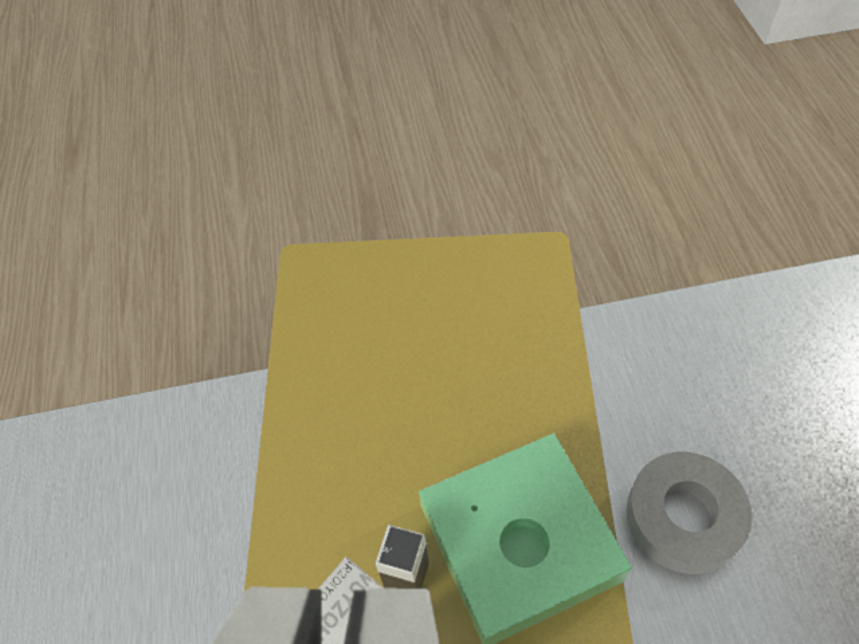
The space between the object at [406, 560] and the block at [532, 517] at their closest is 1.0 cm.
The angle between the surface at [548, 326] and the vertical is 90°.
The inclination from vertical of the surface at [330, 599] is 90°.
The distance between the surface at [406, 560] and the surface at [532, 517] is 8.4 cm.
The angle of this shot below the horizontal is 56°.
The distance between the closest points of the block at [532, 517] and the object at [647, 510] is 1.9 cm.
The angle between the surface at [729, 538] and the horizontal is 0°.
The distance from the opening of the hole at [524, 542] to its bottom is 1.5 cm.
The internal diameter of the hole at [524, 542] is 2.9 cm.
